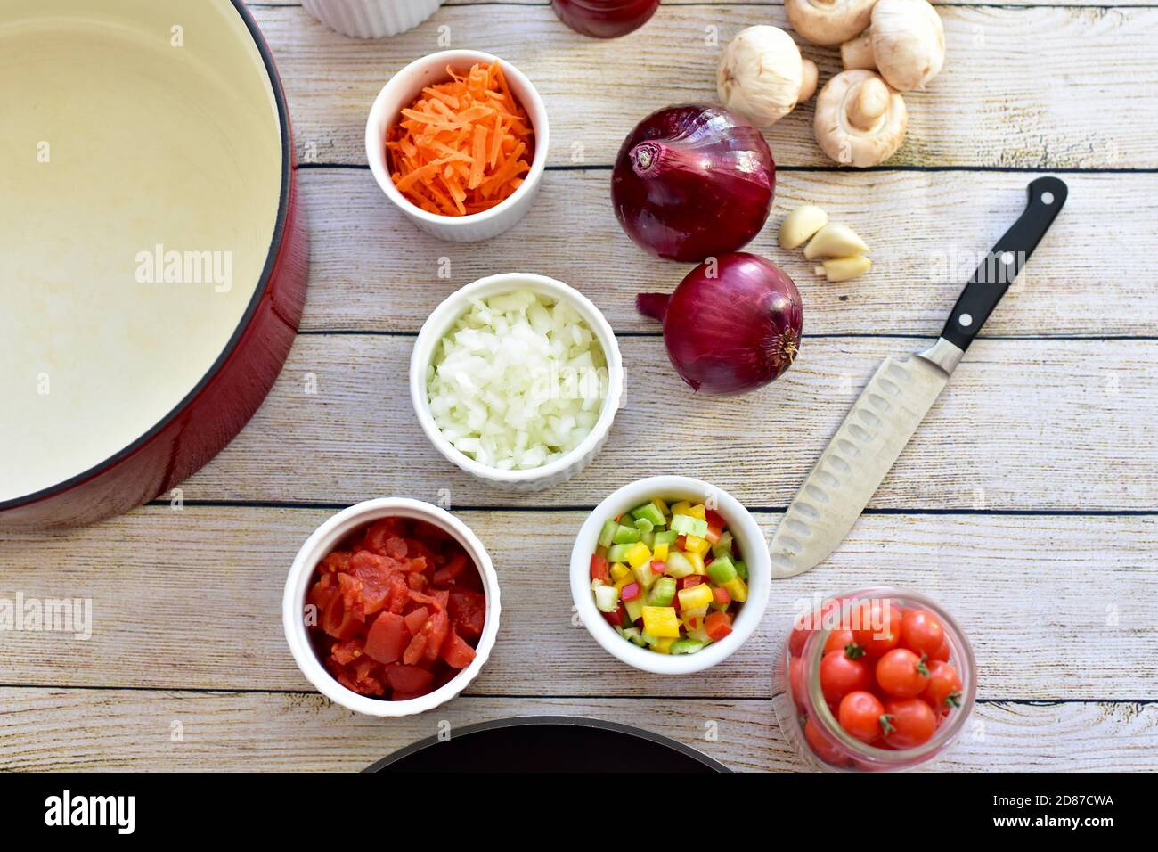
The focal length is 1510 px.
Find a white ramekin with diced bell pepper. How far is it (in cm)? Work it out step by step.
Position in the image: (671, 574)
Edge pixels: (574, 553), (765, 594)
Apparent size = √((765 − 574)² + (594 − 553)²) = 195 px
Real size ≈ 8.8 cm
Distance = focal length × real size / apparent size = 1510 × 8.8 / 195 = 68.1 cm
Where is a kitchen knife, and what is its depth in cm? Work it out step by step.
Position in the image: (901, 400)
Edge pixels: (772, 574), (1061, 181)
Apparent size = √((1061 − 772)² + (574 − 181)²) = 488 px
Real size ≈ 23.1 cm
Distance = focal length × real size / apparent size = 1510 × 23.1 / 488 = 71.5 cm
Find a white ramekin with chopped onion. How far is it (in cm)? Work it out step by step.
Position in the image: (517, 379)
Edge pixels: (475, 282), (560, 481)
Apparent size = √((560 − 475)² + (481 − 282)²) = 216 px
Real size ≈ 9.9 cm
Distance = focal length × real size / apparent size = 1510 × 9.9 / 216 = 69.2 cm
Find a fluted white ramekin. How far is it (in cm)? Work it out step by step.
Position in the image: (307, 578)
Edge pixels: (328, 697), (436, 507)
Apparent size = √((436 − 328)² + (697 − 507)²) = 219 px
Real size ≈ 9.6 cm
Distance = focal length × real size / apparent size = 1510 × 9.6 / 219 = 66.2 cm
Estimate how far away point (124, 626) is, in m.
0.714
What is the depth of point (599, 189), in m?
0.734
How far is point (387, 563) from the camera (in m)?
0.667
